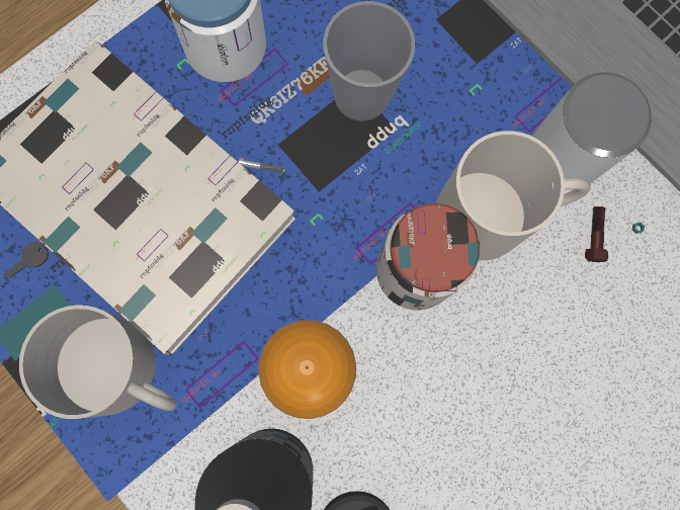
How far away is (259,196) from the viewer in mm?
684

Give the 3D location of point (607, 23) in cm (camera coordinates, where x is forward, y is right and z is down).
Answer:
(74.6, 26.3, -22.7)

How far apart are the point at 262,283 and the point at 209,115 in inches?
6.77

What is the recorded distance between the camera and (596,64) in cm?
73.8

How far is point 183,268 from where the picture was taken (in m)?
0.67

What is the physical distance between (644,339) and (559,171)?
20.4 centimetres

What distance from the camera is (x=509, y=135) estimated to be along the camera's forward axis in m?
0.62

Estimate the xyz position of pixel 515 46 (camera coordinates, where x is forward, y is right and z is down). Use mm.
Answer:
(752, 174, -207)

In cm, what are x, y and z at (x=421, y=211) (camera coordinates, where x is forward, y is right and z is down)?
(59.2, 6.4, -3.4)

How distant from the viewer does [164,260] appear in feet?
2.20

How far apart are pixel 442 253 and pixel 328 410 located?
0.16m

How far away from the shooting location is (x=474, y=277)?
711mm

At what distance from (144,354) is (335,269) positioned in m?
0.19

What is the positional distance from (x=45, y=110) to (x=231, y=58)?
17.9cm

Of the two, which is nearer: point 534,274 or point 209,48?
point 209,48

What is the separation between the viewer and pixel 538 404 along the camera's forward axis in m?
0.69

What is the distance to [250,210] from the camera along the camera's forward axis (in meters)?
0.68

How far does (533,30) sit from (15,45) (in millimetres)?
1232

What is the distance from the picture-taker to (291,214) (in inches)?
27.34
